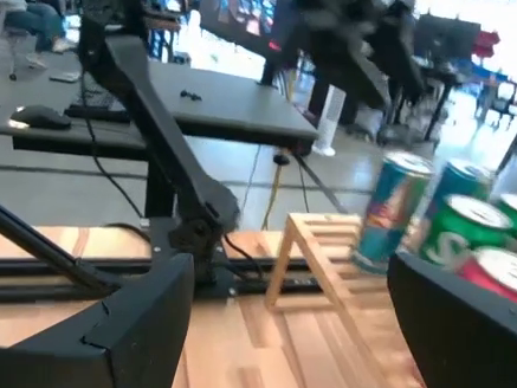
Question: How far is the front-row green can seen at (x=471, y=226) beyond where the jaws currently end, along the gripper axis in inches? Number only.
Answer: 7.8

Question: On which side, left or right, of the fingers is the front-row green can seen at (x=471, y=226)?
Answer: right

